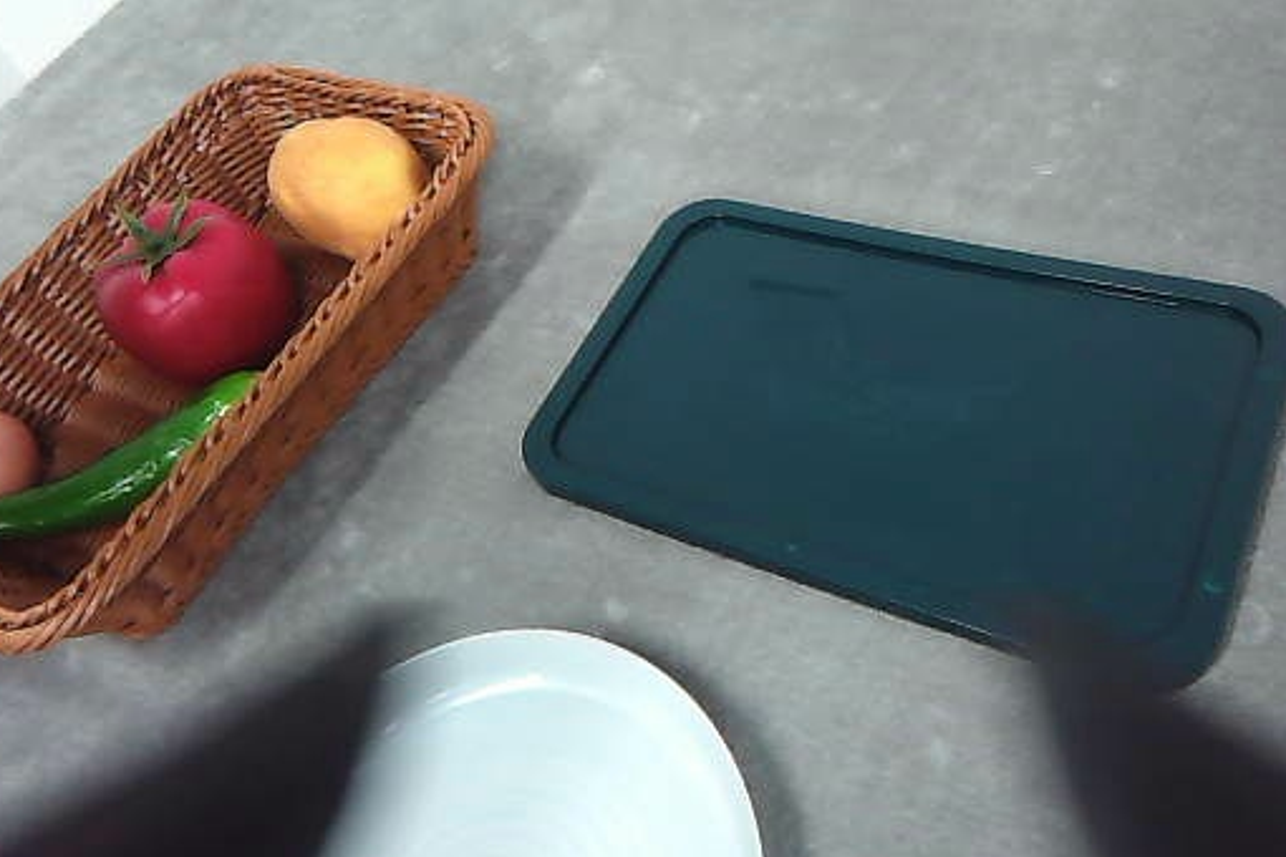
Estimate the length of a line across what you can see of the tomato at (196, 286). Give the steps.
Physical size ≈ 7.5 cm
Opposite edges: (149, 366), (238, 217)
Size in the image = √((238 − 149)² + (366 − 217)²) = 174 px
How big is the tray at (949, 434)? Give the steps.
Physical size ≈ 26.7 cm
Opposite edges: (579, 352), (1260, 497)
Size in the image = √((1260 − 579)² + (497 − 352)²) = 696 px
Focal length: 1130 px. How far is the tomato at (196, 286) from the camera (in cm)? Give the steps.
Distance = focal length × physical size ÷ size in the image = 1130 × 7.5 ÷ 174 = 48.7 cm
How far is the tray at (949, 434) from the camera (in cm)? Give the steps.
Distance = focal length × physical size ÷ size in the image = 1130 × 26.7 ÷ 696 = 43.3 cm
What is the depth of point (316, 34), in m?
0.739
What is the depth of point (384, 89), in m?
0.549
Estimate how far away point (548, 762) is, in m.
0.378
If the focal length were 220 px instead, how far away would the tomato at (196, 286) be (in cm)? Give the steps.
Distance = focal length × physical size ÷ size in the image = 220 × 7.5 ÷ 174 = 9.5 cm
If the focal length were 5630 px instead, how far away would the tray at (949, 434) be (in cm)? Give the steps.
Distance = focal length × physical size ÷ size in the image = 5630 × 26.7 ÷ 696 = 216.0 cm
